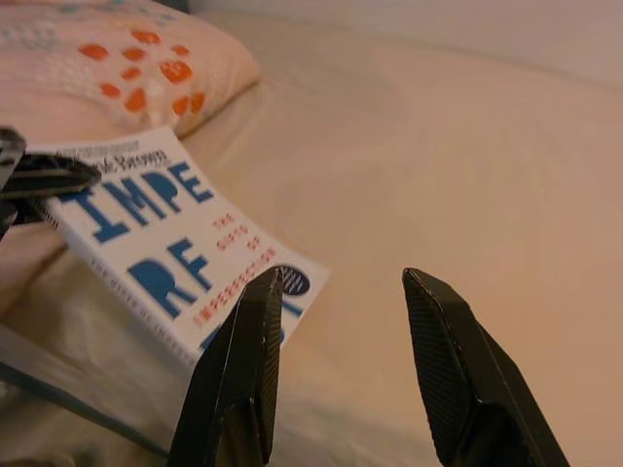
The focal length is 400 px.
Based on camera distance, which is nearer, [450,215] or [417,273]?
[417,273]

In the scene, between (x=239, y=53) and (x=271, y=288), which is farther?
(x=239, y=53)

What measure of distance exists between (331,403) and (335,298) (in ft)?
0.29

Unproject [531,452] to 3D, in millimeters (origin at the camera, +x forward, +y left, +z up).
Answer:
(62, -34, -35)

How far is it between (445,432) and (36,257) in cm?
42.9

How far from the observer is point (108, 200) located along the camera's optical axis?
27.2 cm

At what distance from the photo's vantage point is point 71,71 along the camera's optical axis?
0.45 metres

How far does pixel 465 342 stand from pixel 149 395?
0.37 meters

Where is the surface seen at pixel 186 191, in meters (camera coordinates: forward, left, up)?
(0.344, 0.111, 0.032)

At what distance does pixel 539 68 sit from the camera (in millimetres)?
853

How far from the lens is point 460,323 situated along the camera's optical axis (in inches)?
3.22

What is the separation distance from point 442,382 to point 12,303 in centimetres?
44.4

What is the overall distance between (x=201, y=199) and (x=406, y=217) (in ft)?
0.75

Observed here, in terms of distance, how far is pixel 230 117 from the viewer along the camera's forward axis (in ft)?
2.01

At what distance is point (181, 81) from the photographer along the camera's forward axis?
1.759 ft

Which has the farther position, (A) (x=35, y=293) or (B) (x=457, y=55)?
(B) (x=457, y=55)

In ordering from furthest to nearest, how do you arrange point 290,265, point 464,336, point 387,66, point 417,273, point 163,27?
1. point 387,66
2. point 163,27
3. point 290,265
4. point 417,273
5. point 464,336

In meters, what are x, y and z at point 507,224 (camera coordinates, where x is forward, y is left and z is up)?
(0.461, -0.227, 0.004)

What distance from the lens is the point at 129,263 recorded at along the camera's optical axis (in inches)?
10.02

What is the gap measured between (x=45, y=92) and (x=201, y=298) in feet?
1.03

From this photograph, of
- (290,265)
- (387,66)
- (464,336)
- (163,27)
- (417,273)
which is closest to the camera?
(464,336)

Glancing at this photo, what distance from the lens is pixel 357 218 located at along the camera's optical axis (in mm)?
443

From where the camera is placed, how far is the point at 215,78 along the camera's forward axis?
23.34 inches
